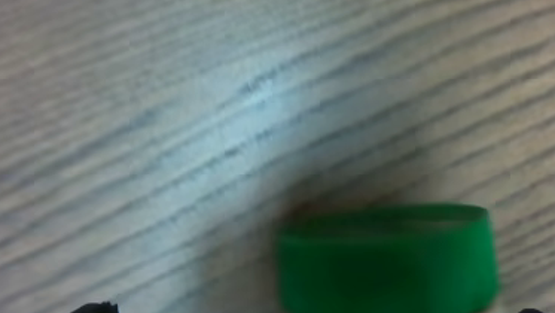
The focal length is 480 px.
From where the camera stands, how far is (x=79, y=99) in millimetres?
187

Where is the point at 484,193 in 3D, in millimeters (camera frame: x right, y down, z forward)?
(80, 14, 180)

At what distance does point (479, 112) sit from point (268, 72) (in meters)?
0.08

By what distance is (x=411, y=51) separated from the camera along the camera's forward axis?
18.2 cm

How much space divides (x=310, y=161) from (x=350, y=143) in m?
0.02

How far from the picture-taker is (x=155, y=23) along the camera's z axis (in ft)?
0.61

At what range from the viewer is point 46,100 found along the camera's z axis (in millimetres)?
188

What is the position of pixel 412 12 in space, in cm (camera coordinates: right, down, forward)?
(5.2, -5.5, 18.2)

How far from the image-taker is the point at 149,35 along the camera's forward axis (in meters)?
0.19

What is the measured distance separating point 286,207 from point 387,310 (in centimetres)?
7.3

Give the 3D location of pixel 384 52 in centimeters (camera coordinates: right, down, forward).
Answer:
(4.1, -4.0, 18.3)

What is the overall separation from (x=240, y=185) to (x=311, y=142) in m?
0.03

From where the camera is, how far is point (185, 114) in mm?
185

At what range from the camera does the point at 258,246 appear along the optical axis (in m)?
0.18

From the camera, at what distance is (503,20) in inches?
7.11

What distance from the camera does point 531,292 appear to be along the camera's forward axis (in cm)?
17.9

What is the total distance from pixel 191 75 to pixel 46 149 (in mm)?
61

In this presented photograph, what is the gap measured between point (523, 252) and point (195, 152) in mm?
131
